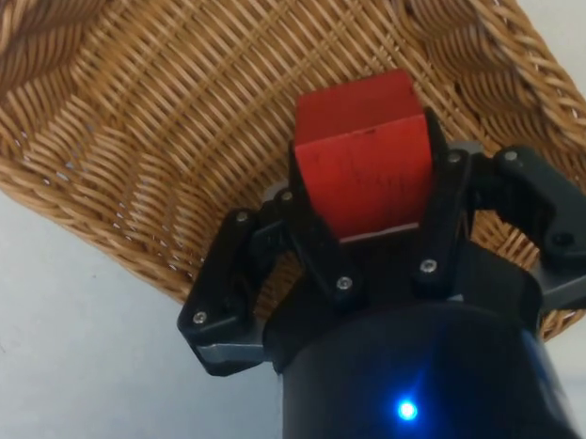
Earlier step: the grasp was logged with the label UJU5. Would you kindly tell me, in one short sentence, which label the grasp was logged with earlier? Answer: The grasp was logged with the label UJU5.
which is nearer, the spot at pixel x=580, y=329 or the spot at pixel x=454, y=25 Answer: the spot at pixel x=454, y=25
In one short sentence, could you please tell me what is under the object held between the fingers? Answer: A woven basket is under the held red block.
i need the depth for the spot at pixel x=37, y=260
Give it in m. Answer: around 0.326 metres
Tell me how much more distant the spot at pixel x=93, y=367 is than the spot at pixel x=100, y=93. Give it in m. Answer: around 0.112 metres
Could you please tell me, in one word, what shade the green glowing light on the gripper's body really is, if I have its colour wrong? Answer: Blue
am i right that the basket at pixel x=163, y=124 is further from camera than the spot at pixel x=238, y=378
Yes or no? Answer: no
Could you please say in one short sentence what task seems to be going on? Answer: The gripper seems to be moving a red block into or out of a wicker basket.
